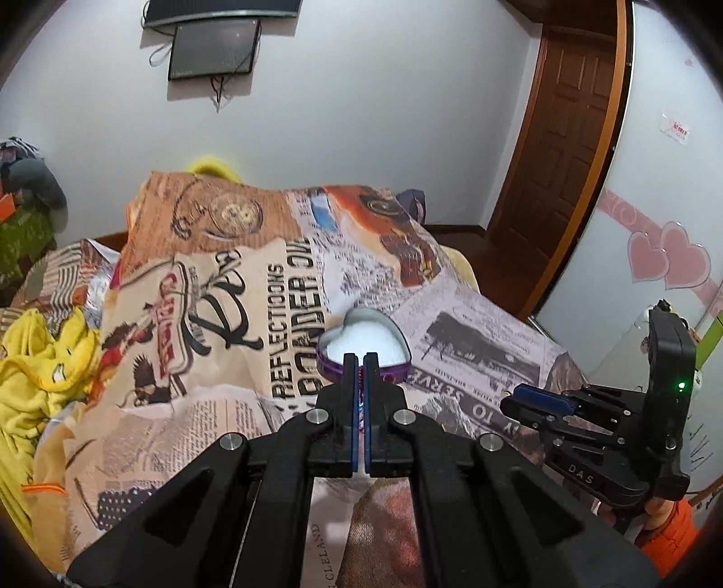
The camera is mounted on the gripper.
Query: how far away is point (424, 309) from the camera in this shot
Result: 39.6 cm
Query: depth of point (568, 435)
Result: 12.9 cm
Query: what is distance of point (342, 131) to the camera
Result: 130.9 cm
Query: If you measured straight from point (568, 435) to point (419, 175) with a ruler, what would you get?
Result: 179.4 cm
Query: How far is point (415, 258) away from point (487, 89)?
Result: 176.4 cm
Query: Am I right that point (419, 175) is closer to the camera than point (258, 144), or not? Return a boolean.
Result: false
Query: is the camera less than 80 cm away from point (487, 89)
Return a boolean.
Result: false
